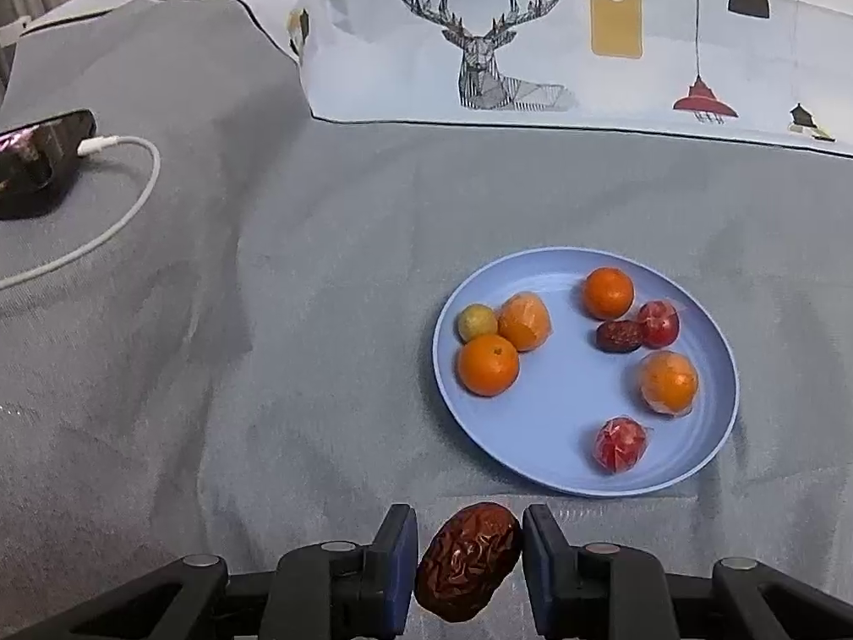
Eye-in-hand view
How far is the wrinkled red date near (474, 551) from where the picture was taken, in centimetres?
13.1 cm
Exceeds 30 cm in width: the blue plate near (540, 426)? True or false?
false
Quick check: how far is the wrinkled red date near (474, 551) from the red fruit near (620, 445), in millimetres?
237 mm
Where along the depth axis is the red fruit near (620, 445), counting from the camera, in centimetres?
35.2 cm
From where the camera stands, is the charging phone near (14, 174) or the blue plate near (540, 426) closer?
the charging phone
